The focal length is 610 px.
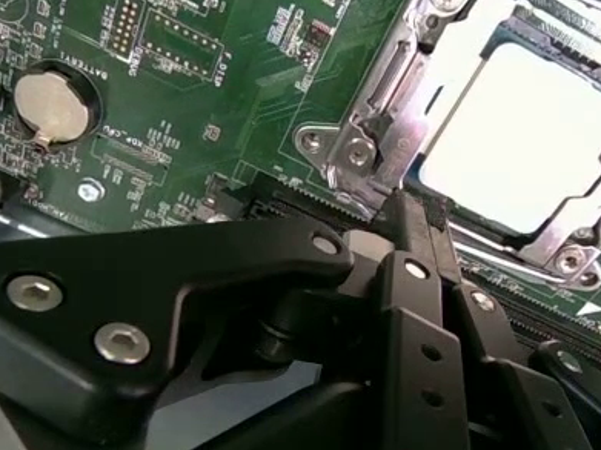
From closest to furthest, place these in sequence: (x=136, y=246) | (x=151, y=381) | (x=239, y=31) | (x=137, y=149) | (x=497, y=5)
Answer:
1. (x=151, y=381)
2. (x=136, y=246)
3. (x=497, y=5)
4. (x=239, y=31)
5. (x=137, y=149)

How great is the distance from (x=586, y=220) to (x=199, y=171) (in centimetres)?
11.1

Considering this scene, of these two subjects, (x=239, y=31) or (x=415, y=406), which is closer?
(x=415, y=406)

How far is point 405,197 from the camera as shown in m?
0.156

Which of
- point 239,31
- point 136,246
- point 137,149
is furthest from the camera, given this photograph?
point 137,149

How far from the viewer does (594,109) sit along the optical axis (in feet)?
0.474

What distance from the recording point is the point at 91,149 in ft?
0.602

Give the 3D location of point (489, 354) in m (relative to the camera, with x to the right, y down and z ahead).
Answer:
(0.034, 0.023, 0.104)

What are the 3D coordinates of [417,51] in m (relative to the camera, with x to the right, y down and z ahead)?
(0.028, -0.042, 0.148)

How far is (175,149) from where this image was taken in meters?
0.179

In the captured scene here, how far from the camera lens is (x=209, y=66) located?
0.165m

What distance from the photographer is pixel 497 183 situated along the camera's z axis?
160mm

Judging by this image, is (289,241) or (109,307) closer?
(109,307)

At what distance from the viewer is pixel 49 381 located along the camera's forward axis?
0.068 meters

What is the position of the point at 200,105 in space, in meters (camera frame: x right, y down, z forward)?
(-0.027, -0.032, 0.170)

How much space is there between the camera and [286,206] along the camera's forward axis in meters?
0.177

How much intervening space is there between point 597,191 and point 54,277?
0.137 metres

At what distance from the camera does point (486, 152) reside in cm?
15.5

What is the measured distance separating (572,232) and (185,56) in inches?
4.55

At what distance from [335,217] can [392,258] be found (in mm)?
62

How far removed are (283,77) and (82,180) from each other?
7.0cm

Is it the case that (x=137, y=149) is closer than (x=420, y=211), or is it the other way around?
(x=420, y=211)
